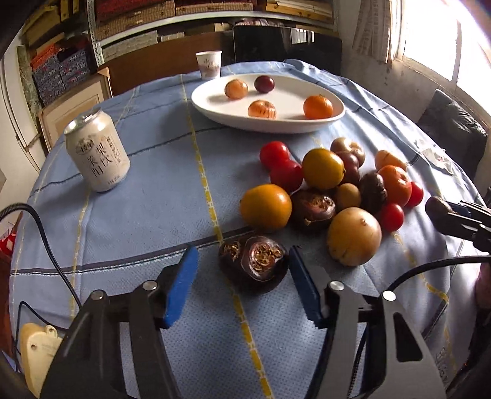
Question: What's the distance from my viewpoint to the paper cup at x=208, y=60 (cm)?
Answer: Estimated at 38.9 centimetres.

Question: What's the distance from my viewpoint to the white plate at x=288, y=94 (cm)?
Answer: Estimated at 33.4 centimetres.

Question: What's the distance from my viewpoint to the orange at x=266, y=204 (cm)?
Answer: Estimated at 13.2 centimetres.

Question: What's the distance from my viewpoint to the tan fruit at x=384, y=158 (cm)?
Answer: Estimated at 17.3 centimetres.

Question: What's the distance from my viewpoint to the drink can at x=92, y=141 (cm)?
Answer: Estimated at 13.9 centimetres.

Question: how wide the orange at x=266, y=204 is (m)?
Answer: The orange at x=266, y=204: about 0.038 metres.

